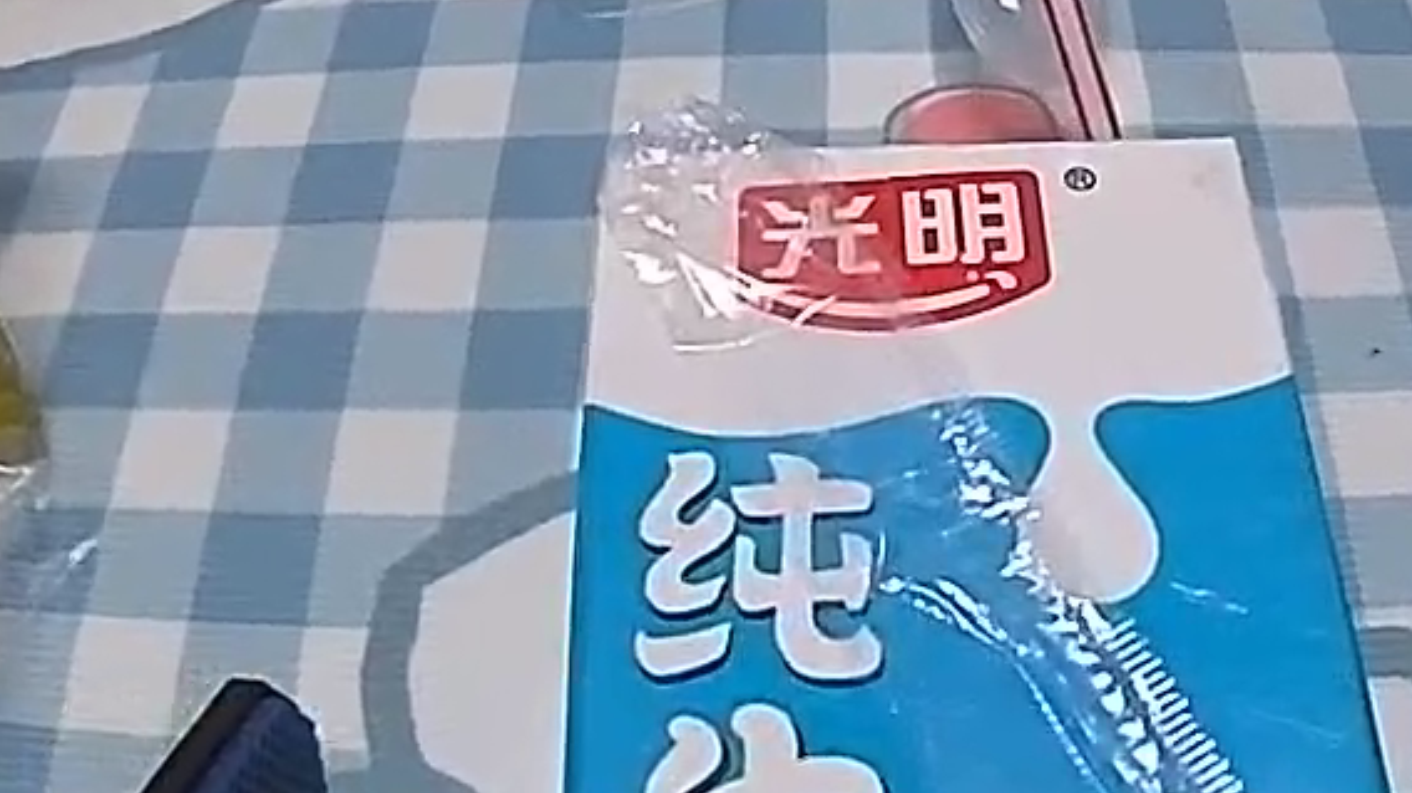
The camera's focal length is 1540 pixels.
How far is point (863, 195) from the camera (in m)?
0.147
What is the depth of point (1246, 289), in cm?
14.0
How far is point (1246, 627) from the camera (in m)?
0.120
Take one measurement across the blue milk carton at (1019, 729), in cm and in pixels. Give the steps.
Physical span: about 6.3 cm
Opposite edges: (567, 738), (1370, 723)
Span in pixels = sqrt((1370 - 567)^2 + (738 - 723)^2) = 803 px
